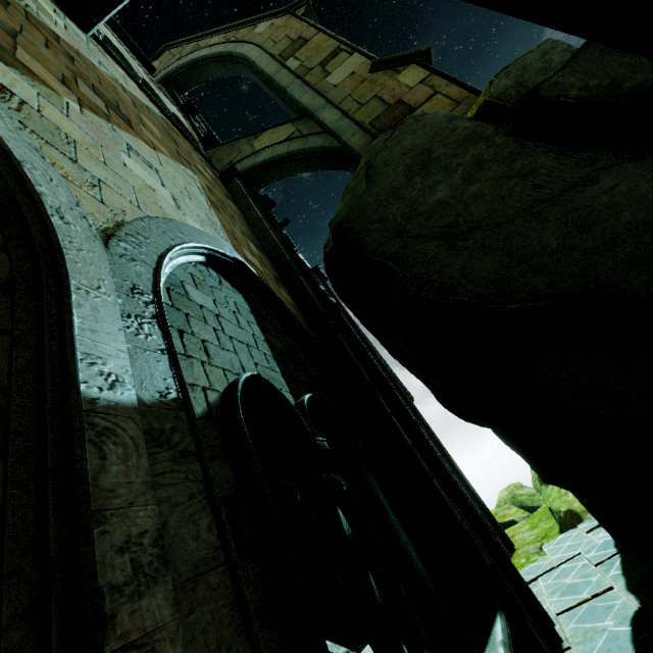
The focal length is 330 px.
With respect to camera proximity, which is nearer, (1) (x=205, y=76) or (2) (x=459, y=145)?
(2) (x=459, y=145)

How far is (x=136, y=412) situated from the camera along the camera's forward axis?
4.26 feet

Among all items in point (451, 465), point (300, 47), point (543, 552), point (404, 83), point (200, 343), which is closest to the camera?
point (200, 343)

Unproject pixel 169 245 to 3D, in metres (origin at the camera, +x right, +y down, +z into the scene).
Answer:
(-1.28, -0.66, 2.67)

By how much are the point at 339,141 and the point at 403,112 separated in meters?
1.51

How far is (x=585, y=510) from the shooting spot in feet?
21.8

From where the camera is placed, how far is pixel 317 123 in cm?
816

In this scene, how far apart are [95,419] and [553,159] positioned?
4263mm

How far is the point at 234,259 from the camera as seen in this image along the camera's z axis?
13.7 ft

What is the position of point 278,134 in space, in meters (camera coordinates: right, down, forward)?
(-1.30, -5.18, 8.79)

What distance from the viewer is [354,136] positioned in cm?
737

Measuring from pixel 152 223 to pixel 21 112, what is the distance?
977mm

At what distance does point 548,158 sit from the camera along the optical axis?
10.9 feet

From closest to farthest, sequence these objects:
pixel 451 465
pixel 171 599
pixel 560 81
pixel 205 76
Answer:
pixel 171 599 → pixel 560 81 → pixel 451 465 → pixel 205 76

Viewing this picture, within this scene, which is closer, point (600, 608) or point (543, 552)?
point (600, 608)

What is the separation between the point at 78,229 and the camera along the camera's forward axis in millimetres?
1751

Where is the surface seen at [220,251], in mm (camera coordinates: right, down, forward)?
(-1231, -874, 3805)

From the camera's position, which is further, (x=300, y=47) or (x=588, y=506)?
(x=300, y=47)

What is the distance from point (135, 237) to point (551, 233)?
325cm

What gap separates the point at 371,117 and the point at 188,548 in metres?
8.56

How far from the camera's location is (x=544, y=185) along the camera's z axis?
3.14m

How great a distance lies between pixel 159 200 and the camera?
3.42 metres

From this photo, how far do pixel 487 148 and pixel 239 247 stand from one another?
3.70m
